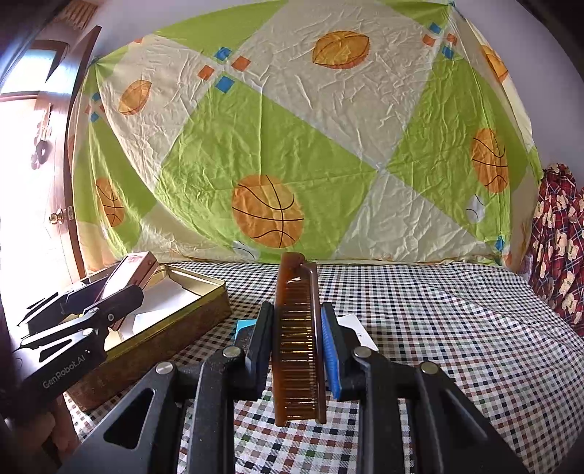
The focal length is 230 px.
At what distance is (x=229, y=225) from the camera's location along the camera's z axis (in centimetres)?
48.6

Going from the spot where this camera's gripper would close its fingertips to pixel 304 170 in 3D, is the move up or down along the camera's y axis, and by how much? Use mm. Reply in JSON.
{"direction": "up", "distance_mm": 199}

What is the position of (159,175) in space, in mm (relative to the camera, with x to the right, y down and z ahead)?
(-339, -189, 466)

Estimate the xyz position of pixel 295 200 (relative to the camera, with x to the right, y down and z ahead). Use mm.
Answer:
(2, -103, 449)

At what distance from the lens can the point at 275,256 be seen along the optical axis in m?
0.506

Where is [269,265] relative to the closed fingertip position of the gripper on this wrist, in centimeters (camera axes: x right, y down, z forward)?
(-5.9, -0.3, 39.5)

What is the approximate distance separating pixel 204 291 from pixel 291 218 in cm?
22.6

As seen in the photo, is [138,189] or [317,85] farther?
[138,189]

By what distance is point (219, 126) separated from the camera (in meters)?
0.417

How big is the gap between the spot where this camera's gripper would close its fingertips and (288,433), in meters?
0.115

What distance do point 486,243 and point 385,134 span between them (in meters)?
0.358

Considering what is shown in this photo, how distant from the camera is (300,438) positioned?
0.135 metres

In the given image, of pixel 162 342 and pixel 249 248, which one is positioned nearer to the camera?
pixel 162 342

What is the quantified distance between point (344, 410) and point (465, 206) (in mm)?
484

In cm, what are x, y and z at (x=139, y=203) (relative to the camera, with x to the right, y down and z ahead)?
(-43.6, -13.4, 51.1)

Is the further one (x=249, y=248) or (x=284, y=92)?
(x=249, y=248)

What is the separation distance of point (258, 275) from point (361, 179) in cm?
29.1

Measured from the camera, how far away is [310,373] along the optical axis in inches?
3.70

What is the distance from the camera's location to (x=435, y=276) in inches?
15.60

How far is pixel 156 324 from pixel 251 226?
30.6 cm

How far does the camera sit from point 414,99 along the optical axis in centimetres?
35.1

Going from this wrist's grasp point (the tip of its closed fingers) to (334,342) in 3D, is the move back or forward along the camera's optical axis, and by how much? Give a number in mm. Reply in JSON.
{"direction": "back", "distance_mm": 44}

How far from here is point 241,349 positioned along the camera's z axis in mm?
80

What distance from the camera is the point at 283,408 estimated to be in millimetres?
84

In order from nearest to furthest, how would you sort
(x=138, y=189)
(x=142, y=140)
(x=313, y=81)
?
(x=313, y=81), (x=142, y=140), (x=138, y=189)

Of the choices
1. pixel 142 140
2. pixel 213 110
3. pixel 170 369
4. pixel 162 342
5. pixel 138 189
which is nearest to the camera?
pixel 170 369

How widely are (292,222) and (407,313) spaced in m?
0.284
